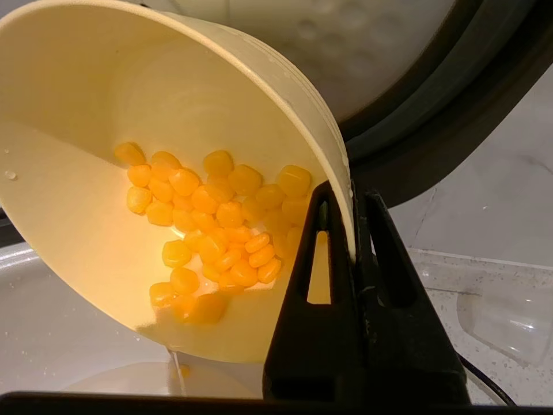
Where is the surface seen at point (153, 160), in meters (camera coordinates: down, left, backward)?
(-0.024, 0.062, -0.195)

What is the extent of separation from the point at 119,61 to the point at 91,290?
10.6 cm

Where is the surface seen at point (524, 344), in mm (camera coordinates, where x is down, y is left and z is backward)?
(134, -242, -338)

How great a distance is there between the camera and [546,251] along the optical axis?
0.349m

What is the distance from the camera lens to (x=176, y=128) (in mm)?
185

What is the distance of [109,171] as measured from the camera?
7.72 inches

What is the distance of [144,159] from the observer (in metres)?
0.198

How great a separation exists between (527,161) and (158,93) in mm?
303

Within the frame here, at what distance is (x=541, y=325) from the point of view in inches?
13.58

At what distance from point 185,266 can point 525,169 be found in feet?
0.972

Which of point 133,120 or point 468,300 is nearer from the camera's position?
point 133,120

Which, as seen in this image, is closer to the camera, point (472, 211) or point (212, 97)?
point (212, 97)

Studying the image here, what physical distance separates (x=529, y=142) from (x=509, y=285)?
0.157 meters

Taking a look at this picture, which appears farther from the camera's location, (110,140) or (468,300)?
(468,300)

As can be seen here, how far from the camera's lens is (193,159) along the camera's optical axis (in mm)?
192

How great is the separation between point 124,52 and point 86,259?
0.099 meters

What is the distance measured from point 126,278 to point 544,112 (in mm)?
323

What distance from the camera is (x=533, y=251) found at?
0.352 metres

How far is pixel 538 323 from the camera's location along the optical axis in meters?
0.347

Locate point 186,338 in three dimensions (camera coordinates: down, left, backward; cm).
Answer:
(6.4, 4.4, -18.6)

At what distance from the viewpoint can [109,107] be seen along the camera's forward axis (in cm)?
17.3
